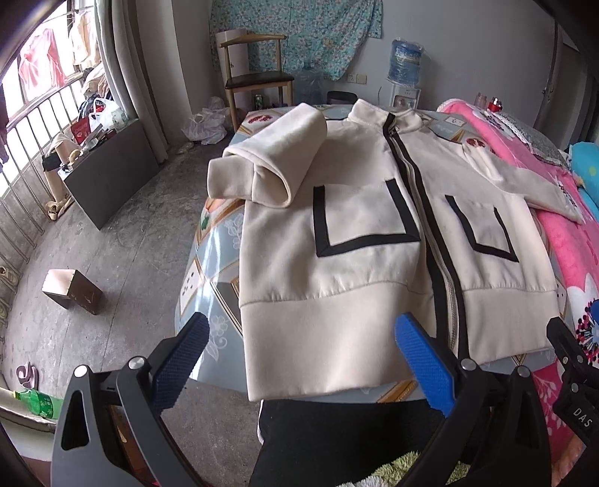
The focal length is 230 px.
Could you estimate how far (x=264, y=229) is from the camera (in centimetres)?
26.9

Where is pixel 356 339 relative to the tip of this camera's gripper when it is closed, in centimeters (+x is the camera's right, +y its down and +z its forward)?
(4.7, 3.7, 4.6)

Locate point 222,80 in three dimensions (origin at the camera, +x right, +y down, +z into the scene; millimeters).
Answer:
(-626, -1385, 1405)

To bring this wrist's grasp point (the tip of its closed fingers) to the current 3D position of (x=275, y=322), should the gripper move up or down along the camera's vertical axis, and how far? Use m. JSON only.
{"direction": "down", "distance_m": 0.029}

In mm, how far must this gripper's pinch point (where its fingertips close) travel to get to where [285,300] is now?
82

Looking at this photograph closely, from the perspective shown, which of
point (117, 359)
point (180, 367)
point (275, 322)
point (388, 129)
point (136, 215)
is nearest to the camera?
point (180, 367)

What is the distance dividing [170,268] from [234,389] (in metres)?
0.777

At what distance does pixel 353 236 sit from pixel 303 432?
22.5 centimetres

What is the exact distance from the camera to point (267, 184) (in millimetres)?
288

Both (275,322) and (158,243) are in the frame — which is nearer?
(275,322)

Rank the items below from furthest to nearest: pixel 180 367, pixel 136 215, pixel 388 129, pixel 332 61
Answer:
1. pixel 332 61
2. pixel 136 215
3. pixel 388 129
4. pixel 180 367

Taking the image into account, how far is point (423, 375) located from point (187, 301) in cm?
26.1

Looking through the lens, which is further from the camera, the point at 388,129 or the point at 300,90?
the point at 300,90

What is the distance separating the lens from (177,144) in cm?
141.8

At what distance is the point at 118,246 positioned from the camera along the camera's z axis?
88.6 cm

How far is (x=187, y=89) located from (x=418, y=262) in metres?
1.681

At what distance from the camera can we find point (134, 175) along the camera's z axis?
1055 mm

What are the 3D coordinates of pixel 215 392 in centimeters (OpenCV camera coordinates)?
(-25.3, 41.9, 56.4)

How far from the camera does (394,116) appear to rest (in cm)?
41.4

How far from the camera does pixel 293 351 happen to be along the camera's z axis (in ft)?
0.614

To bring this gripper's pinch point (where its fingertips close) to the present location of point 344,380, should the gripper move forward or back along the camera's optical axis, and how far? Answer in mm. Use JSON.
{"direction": "forward", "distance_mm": 30}

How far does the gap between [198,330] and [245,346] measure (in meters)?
0.106

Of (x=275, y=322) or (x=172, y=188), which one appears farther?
(x=172, y=188)

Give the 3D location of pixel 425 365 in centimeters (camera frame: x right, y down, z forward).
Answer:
(5.0, 4.5, 7.3)

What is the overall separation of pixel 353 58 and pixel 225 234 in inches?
77.46

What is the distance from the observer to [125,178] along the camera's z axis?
39.38 inches

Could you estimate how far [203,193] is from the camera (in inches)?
41.74
